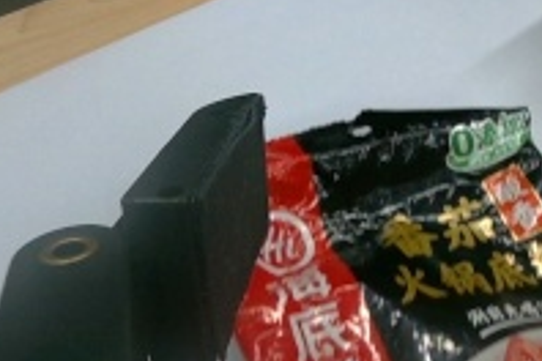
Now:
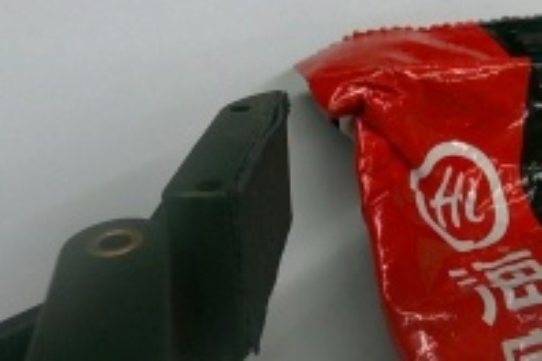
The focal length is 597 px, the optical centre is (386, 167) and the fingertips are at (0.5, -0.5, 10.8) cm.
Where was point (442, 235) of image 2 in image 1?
[265, 267]
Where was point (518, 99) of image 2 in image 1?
[307, 181]
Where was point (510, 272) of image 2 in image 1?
[301, 279]
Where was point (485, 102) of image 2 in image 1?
[287, 186]
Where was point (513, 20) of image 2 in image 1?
[316, 128]
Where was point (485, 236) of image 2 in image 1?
[296, 264]
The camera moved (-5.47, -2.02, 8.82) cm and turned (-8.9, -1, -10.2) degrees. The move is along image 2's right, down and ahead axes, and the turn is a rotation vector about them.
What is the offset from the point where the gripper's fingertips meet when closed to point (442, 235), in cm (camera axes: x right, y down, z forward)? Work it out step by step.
Same point in image 1: (265, 267)
Lens distortion: small
With the camera's turn undone = (265, 267) rotated by (8.9, 1, 10.2) degrees = (270, 152)
Shift in x = 270 - 442 = -172 px
Pixels from centre = 270 - 386 = -116 px
Depth = (focal length * move right - pixels from centre * move ahead) / shift = (597 * (-5.47) - (-116) * 8.82) / (-172) = (-3265.59 - (-1023.12)) / (-172) = -2242.47 / (-172) = 13.0 cm
Right of the camera = (x - centre x) * depth / focal length = (442 - 386) * 13.0 / 597 = 1.2 cm
Down from the camera = (y - centre y) * depth / focal length = (235 - 167) * 13.0 / 597 = 1.5 cm
From the fingertips = (right, down, depth) - fingertips = (1.2, 1.5, 13.0) - (0.5, -0.5, 10.8) = (0.7, 2.0, 2.2) cm
Between the fingers? no
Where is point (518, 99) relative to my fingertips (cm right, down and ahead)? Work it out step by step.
Same point in image 1: (307, 181)
Lens distortion: small
With the camera's turn undone = (307, 181) rotated by (8.9, 1, 10.2) degrees = (324, 75)
Shift in x = 324 - 518 = -194 px
Pixels from centre = 324 - 386 = -62 px
Depth = (focal length * move right - pixels from centre * move ahead) / shift = (597 * (-5.47) - (-62) * 8.82) / (-194) = (-3265.59 - (-546.84)) / (-194) = -2718.75 / (-194) = 14.0 cm
Right of the camera = (x - centre x) * depth / focal length = (518 - 386) * 14.0 / 597 = 3.1 cm
Down from the camera = (y - centre y) * depth / focal length = (99 - 167) * 14.0 / 597 = -1.6 cm
From the fingertips = (right, down, depth) - fingertips = (3.1, -1.6, 14.0) - (0.5, -0.5, 10.8) = (2.6, -1.1, 3.2) cm
Between the fingers? no
